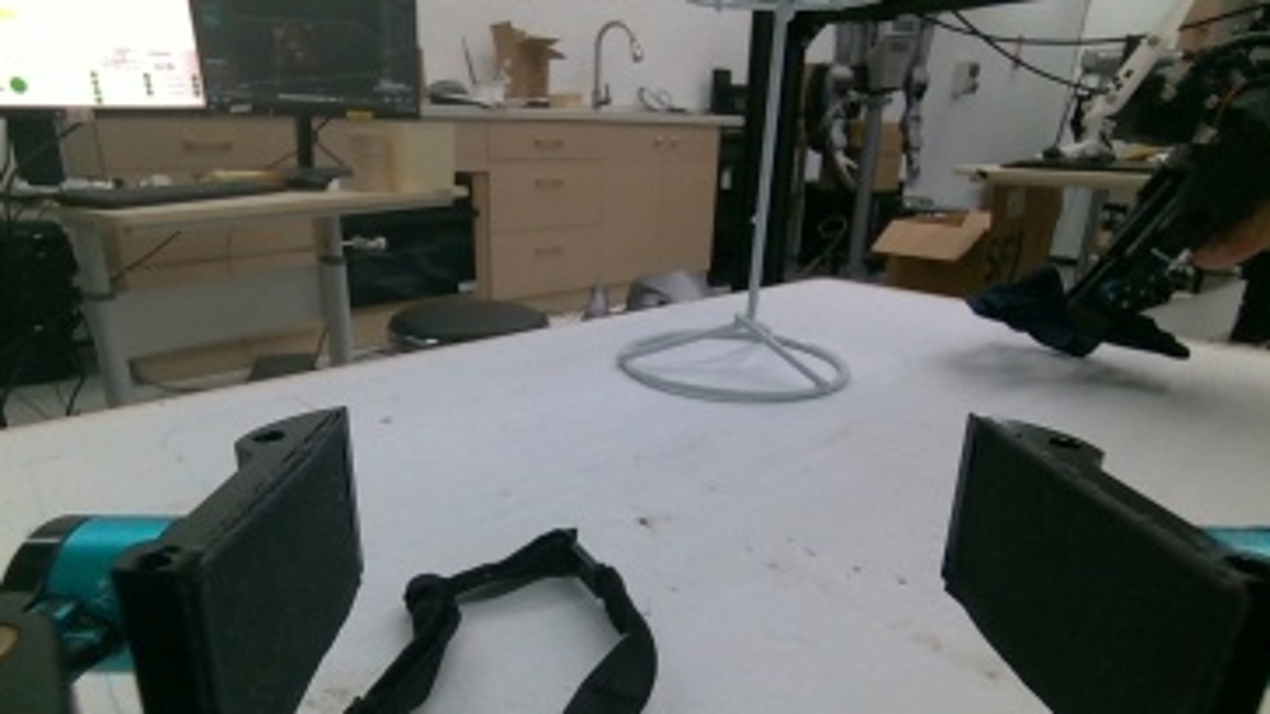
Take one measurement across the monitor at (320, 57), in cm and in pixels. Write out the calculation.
Physical size ≈ 49.5 cm
Edge pixels: (201, 57), (418, 57)
Apparent size = 418 - 201 = 217 px
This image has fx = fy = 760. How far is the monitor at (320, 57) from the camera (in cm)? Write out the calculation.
Depth = focal length · physical size / apparent size = 760 · 49.5 / 217 = 173.4 cm
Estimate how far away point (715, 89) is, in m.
3.67
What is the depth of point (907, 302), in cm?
64.7
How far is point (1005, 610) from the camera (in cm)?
8.9
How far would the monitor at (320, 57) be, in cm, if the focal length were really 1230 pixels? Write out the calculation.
Depth = focal length · physical size / apparent size = 1230 · 49.5 / 217 = 280.6 cm
